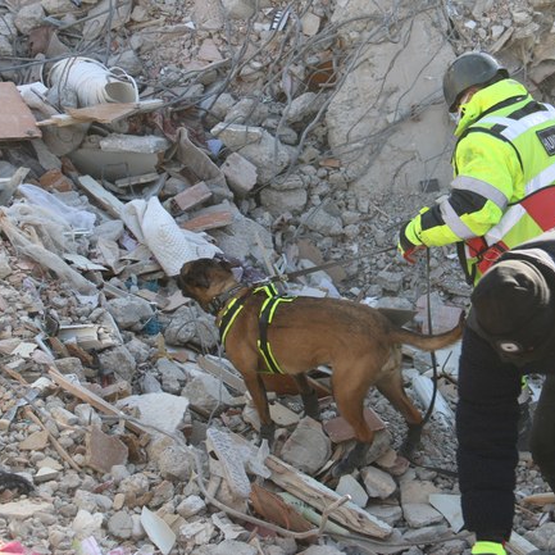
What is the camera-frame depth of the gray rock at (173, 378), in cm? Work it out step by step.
Edge pixels: (172, 360), (172, 394)
Physical size across the view ~ 22.0 cm
Size in the image = 394 - 360 = 34 px
Focal length ~ 980 px
Distance from the camera = focal length * physical size / size in the image = 980 * 22.0 / 34 = 634.1 cm
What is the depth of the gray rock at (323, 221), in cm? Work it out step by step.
Edge pixels: (303, 222), (342, 221)
Physical size across the view ~ 34.4 cm
Size in the image = sqrt((342 - 303)**2 + (222 - 221)**2) = 39 px
Distance from the camera = focal length * physical size / size in the image = 980 * 34.4 / 39 = 864.4 cm
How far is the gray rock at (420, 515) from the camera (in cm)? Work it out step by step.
Edge pixels: (404, 518), (442, 516)
Physical size across the view ~ 21.4 cm
Size in the image = sqrt((442 - 404)**2 + (518 - 516)**2) = 38 px
Distance from the camera = focal length * physical size / size in the image = 980 * 21.4 / 38 = 551.9 cm
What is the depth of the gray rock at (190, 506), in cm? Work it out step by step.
Edge pixels: (178, 514), (202, 498)
Physical size across the view ~ 14.2 cm
Size in the image = sqrt((202 - 178)**2 + (514 - 498)**2) = 29 px
Distance from the camera = focal length * physical size / size in the image = 980 * 14.2 / 29 = 479.9 cm
